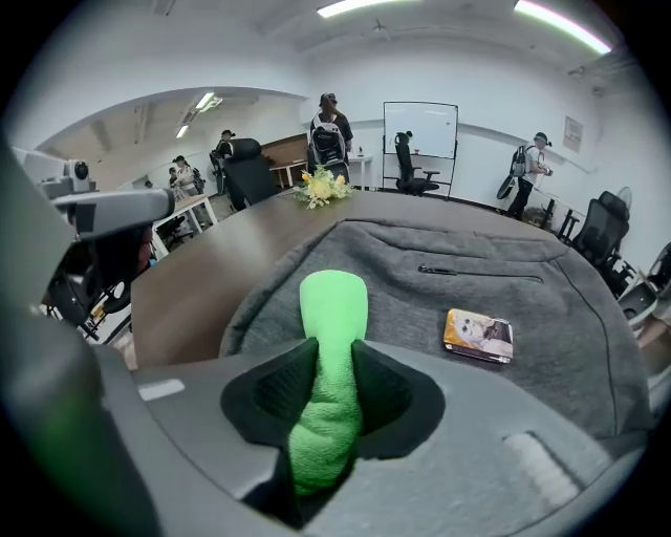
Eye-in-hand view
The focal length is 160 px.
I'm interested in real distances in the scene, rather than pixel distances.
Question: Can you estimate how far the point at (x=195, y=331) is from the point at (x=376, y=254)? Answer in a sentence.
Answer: That's roughly 0.270 m.

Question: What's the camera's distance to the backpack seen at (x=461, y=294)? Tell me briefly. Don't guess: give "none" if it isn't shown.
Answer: 0.135 m or so.

